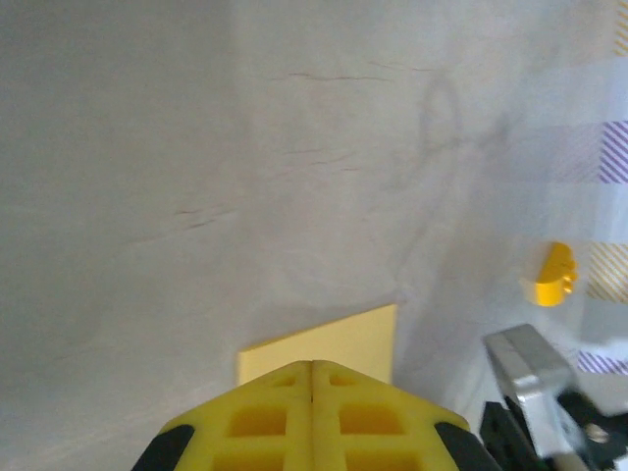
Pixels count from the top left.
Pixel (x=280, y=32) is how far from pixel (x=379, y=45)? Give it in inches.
The distance of pixel (x=379, y=45) from pixel (x=280, y=32) is about 2.2 inches.
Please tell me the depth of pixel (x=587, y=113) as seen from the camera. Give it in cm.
Along the camera's viewing axis, pixel (x=587, y=113) is 43.9 centimetres out.
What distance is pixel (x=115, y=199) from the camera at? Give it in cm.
From the viewpoint of this photo, pixel (x=115, y=199) is 10.0 centimetres away.
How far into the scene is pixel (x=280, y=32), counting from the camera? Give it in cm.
The z-distance from the camera to pixel (x=280, y=32) is 13.0 centimetres.
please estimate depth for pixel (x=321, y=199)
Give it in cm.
Looking through the camera, pixel (x=321, y=199) is about 15.3 centimetres away.
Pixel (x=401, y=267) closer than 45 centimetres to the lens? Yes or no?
Yes
